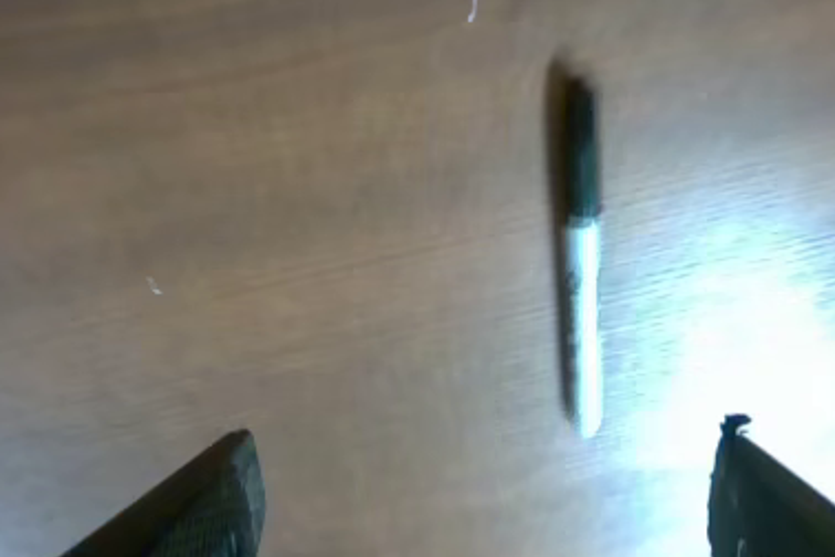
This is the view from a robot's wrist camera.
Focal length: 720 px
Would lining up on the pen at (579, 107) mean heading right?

Yep.

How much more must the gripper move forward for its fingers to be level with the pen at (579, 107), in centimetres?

About 16.7 cm.

